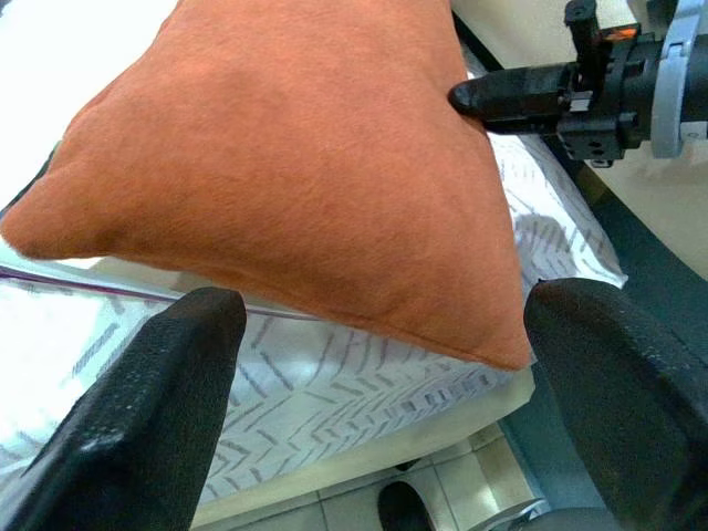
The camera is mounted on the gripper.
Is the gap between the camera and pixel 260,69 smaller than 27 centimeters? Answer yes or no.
Yes

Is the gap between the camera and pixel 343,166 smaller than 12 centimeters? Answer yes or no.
No

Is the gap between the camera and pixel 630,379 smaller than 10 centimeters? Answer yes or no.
Yes

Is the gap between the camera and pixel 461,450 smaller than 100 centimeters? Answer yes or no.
Yes

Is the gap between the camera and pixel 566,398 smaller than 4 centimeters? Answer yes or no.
No

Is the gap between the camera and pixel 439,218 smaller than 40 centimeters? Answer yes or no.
Yes

